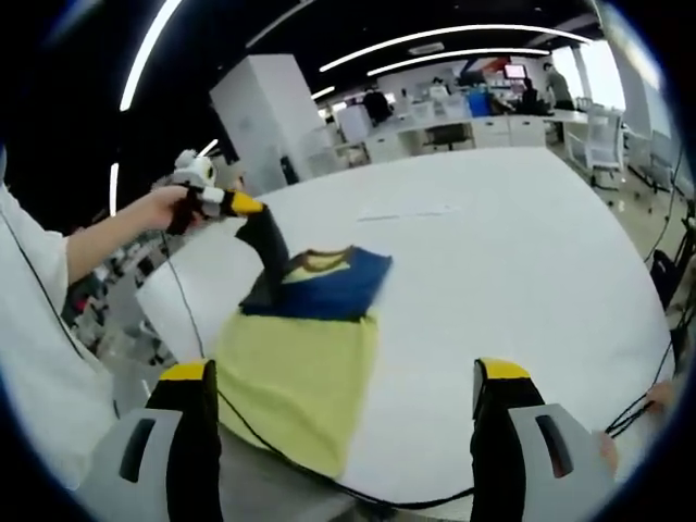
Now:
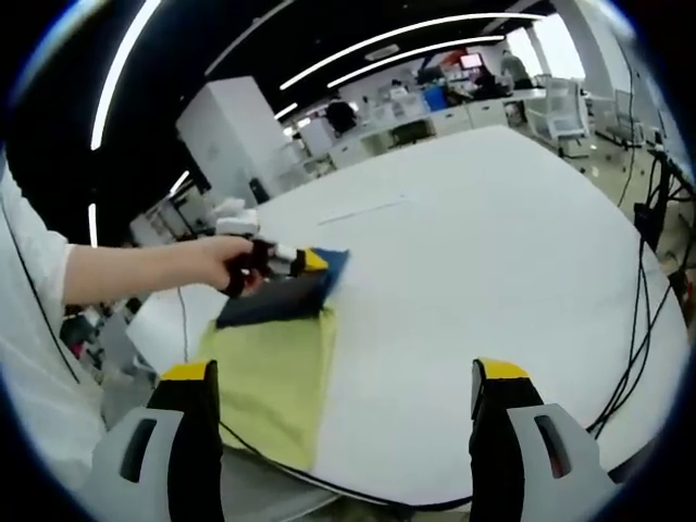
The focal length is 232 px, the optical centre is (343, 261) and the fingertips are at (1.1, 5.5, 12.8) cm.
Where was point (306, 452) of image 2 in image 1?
[337, 459]
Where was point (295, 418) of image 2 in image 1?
[328, 423]
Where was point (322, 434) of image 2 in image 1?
[355, 442]
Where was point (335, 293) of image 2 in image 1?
[377, 301]
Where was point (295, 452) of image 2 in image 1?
[325, 458]
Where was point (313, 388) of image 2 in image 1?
[350, 396]
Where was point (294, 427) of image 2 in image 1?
[326, 433]
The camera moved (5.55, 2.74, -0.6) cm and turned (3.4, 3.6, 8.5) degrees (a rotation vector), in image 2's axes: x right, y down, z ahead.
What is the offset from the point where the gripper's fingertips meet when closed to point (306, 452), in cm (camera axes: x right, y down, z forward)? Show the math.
Match in image 1: (337, 459)
Lens distortion: too large to triangulate
Depth ≈ 18.1 cm
Right of the camera ≈ -4.0 cm
Down from the camera ≈ 20.3 cm
Offset = (right, down, depth) − fingertips = (-4.0, 20.3, 18.1) − (1.1, 5.5, 12.8) = (-5.1, 14.8, 5.3) cm
Between the fingers? no
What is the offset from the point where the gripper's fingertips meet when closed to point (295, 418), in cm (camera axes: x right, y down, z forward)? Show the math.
Match in image 1: (328, 423)
Lens distortion: too large to triangulate
Depth ≈ 22.4 cm
Right of the camera ≈ -5.8 cm
Down from the camera ≈ 18.6 cm
Offset = (right, down, depth) − fingertips = (-5.8, 18.6, 22.4) − (1.1, 5.5, 12.8) = (-6.9, 13.1, 9.6) cm
Between the fingers? no
